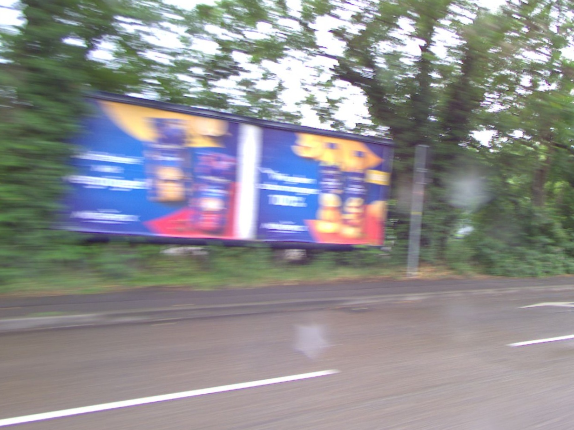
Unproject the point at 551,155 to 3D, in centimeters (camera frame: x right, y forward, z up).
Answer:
(912, 1526, 199)

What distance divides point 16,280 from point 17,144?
2.19 m

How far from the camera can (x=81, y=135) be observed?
9.27m

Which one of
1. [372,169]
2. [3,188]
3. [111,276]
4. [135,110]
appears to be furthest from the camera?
[372,169]

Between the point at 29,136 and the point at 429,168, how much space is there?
29.0ft

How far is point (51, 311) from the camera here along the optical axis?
6667mm

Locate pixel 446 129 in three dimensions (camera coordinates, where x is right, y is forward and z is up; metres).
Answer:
(4.34, 12.23, 2.23)

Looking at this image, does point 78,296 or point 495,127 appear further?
point 495,127

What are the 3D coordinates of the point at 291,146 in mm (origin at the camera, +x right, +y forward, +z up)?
(120, 10979, 1571)

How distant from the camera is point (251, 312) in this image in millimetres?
7640

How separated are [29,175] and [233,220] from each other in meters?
3.99

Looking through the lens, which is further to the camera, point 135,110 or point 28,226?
point 135,110

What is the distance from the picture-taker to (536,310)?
8.24 meters

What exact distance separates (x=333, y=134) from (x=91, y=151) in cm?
541

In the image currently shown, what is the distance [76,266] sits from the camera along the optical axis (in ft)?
30.4

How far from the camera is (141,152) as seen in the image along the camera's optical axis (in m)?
9.72

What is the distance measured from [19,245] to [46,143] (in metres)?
1.75

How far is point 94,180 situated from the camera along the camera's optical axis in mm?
9390

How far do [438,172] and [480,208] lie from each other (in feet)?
11.4

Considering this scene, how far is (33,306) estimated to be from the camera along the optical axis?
22.4ft

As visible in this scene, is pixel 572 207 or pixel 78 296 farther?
pixel 572 207

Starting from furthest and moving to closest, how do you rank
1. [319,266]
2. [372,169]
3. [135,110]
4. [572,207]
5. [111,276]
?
[572,207] > [372,169] > [319,266] > [135,110] > [111,276]

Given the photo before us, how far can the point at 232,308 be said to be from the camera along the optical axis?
7.75 m
